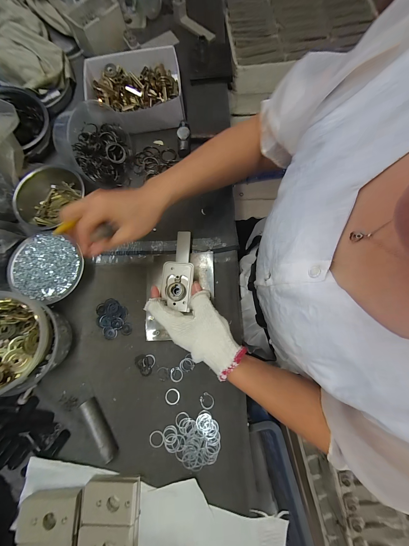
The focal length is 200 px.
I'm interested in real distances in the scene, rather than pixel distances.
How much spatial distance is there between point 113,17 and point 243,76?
421 mm

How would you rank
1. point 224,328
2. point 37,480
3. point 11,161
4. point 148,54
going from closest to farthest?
1. point 224,328
2. point 37,480
3. point 11,161
4. point 148,54

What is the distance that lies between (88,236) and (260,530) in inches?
19.43

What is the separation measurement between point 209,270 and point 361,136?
260 mm

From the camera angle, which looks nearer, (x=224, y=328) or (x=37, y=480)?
(x=224, y=328)

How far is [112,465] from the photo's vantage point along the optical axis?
1.054 ft

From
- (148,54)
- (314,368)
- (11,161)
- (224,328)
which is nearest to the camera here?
(314,368)

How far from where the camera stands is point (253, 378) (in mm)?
278

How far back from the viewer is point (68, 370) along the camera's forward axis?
13.96 inches

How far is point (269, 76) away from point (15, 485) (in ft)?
3.901

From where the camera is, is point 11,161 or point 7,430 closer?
point 7,430

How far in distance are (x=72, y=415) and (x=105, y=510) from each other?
0.138 m

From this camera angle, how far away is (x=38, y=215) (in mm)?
404

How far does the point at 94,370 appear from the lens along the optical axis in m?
0.356

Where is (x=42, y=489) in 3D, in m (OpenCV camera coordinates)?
(-0.246, 0.327, 0.307)

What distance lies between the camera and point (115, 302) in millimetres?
382

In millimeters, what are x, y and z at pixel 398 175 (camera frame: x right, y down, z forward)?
(165, -82, 172)

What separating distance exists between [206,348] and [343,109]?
30.1 cm

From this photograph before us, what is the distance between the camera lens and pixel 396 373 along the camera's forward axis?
0.166 m

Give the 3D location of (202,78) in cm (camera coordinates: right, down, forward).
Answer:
(-0.4, -45.0, 47.0)

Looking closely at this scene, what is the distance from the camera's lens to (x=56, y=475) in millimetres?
314

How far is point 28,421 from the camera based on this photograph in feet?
1.087

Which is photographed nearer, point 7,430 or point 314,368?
point 314,368
